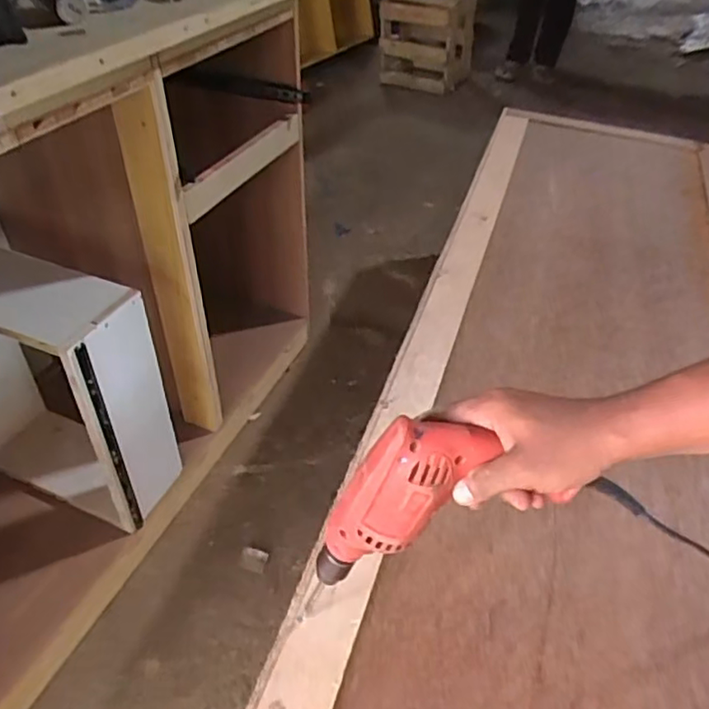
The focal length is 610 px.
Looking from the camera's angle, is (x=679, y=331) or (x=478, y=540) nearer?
(x=478, y=540)

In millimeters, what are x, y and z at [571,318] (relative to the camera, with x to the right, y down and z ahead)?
(370, -63, 1041)

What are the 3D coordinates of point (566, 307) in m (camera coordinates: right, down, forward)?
(0.371, -0.083, 1.068)

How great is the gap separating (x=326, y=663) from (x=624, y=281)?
883 millimetres

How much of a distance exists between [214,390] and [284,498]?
283mm

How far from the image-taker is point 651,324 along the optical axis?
3.417 ft

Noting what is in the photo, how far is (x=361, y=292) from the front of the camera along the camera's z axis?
1924mm

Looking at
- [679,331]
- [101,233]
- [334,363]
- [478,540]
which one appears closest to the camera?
[478,540]

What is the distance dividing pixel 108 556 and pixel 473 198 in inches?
41.09

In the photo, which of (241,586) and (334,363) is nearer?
(241,586)

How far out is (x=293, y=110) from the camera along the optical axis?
1290mm

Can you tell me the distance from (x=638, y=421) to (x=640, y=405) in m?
0.012

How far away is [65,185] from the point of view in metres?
1.083

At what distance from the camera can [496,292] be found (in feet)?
3.576

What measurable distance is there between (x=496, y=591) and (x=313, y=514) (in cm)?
70.0

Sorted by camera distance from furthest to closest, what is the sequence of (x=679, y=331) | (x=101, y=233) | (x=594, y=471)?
(x=101, y=233) > (x=679, y=331) > (x=594, y=471)

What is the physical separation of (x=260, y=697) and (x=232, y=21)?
93.4cm

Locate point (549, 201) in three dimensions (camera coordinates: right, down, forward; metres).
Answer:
(0.441, -0.348, 1.366)

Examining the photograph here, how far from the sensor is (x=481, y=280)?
110.8 cm

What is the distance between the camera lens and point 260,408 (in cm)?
151.4

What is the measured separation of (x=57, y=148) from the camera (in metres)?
1.026

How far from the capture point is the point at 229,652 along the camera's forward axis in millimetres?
1118
